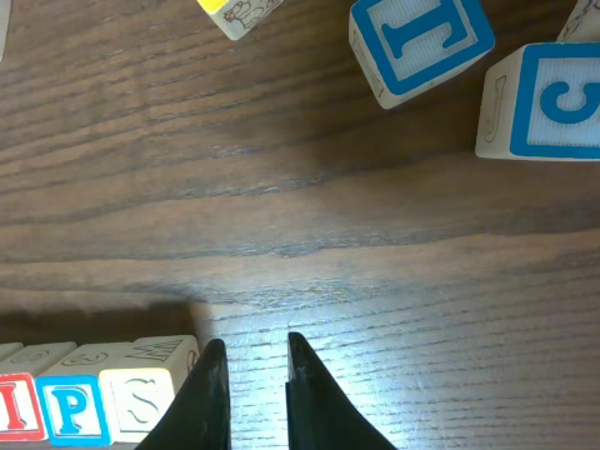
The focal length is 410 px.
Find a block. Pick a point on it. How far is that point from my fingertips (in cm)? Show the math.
Where the fingertips would meet: at (243, 372), depth ≈ 9.5 cm
Block: at (566, 89), depth ≈ 10.6 cm
Forward = object depth - fingertip depth = 10.6 - 9.5 = 1.1 cm
Right of the fingertips ≈ 8.5 cm
Down from the fingertips ≈ -7.0 cm
Straight-line distance = √(forward² + right² + down²) = √(1.1² + 8.5² + (-7.0)²) = 11.1 cm
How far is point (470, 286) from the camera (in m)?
0.148
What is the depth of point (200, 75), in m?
0.160
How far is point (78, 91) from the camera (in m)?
0.173
